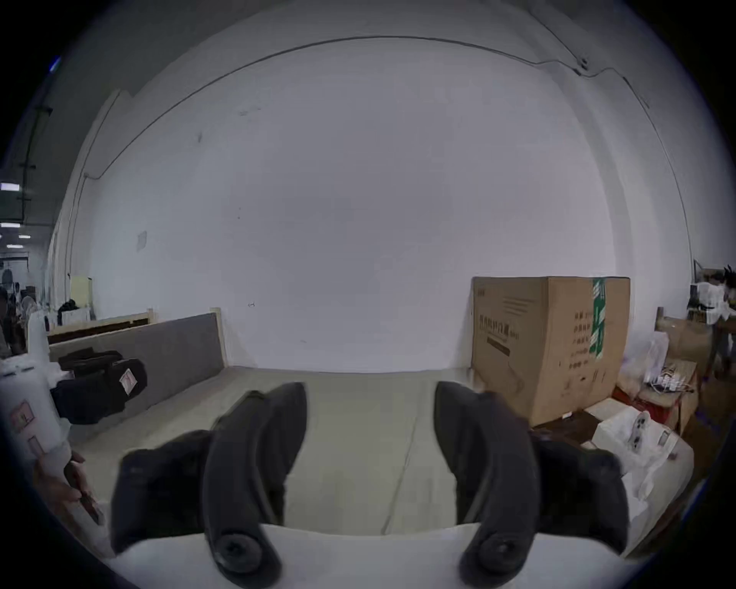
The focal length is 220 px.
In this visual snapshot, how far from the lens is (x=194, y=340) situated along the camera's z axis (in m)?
0.93

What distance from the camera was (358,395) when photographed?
0.87 metres

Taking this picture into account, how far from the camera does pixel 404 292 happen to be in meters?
1.10

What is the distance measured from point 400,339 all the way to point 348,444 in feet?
2.11

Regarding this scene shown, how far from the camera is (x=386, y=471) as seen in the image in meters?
0.44

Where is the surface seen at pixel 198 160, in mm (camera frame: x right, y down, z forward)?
(-1326, -1053, 1145)

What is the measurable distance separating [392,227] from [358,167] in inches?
15.86

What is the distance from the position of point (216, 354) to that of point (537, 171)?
2304mm

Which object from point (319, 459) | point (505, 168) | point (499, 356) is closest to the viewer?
point (319, 459)

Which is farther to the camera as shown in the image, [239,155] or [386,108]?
[239,155]

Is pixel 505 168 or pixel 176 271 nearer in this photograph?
pixel 505 168

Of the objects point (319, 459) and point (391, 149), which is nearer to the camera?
point (319, 459)

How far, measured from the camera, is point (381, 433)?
1.991 feet

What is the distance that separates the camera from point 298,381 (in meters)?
1.02

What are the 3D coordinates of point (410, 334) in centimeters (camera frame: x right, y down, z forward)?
(22.2, 20.6, 111.4)

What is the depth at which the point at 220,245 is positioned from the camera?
1166mm

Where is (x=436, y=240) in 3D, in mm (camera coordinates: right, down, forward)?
(358, -282, 1073)

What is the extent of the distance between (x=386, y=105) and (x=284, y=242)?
3.510 feet

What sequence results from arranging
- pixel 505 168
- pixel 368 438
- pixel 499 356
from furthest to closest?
1. pixel 505 168
2. pixel 499 356
3. pixel 368 438

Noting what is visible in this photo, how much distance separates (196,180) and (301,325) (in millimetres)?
1392

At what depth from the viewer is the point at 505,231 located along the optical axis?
1030 millimetres

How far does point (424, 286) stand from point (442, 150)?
797mm

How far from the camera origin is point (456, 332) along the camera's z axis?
43.17 inches
